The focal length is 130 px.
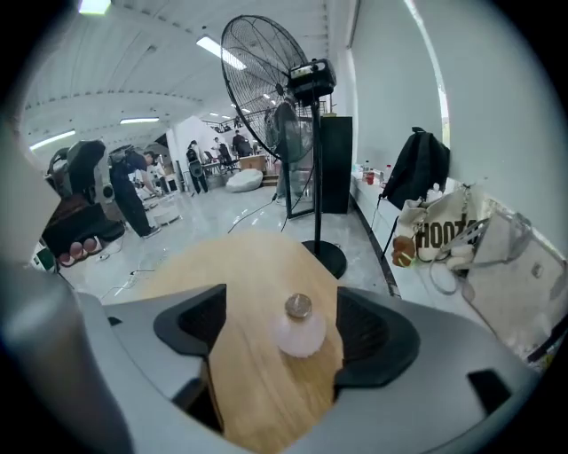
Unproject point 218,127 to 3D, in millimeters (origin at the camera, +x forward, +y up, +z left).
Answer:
(4316, 3724, 2525)

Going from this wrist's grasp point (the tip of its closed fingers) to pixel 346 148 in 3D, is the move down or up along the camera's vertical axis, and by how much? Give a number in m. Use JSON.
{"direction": "up", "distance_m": 0.850}

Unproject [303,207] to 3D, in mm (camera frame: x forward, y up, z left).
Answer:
(1741, 191, -255)

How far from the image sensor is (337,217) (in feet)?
5.20

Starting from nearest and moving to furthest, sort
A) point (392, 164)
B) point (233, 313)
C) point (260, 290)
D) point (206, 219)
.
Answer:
point (233, 313) → point (260, 290) → point (392, 164) → point (206, 219)

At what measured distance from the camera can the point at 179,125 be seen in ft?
12.51

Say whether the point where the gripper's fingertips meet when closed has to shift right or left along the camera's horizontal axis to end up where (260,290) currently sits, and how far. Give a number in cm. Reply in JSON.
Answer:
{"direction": "left", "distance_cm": 4.5}

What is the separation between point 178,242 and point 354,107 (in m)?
3.45

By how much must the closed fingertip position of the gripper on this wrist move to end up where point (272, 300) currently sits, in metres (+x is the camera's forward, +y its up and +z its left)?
(0.151, -0.109, 0.015)

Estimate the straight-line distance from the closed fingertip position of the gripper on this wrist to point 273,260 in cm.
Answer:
26.0

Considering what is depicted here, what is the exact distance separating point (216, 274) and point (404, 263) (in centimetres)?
65.3

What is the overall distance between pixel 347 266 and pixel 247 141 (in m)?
5.29

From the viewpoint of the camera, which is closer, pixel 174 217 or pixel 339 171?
pixel 339 171

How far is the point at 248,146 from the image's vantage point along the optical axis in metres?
4.60

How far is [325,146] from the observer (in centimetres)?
132.0

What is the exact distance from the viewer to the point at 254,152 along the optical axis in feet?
15.43

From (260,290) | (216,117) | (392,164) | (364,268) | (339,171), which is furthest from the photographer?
(216,117)

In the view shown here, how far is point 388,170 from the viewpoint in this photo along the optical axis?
0.91 metres

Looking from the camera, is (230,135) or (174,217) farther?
(230,135)

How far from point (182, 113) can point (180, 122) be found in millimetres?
779

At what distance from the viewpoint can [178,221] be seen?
2044 mm

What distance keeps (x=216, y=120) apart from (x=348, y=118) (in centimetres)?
518.5

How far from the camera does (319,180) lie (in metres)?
0.70

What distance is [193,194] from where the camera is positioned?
12.100ft

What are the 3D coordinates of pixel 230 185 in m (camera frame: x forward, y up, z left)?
(3.316, 0.960, 1.387)

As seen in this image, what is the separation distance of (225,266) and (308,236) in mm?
1040

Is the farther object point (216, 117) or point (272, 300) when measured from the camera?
point (216, 117)
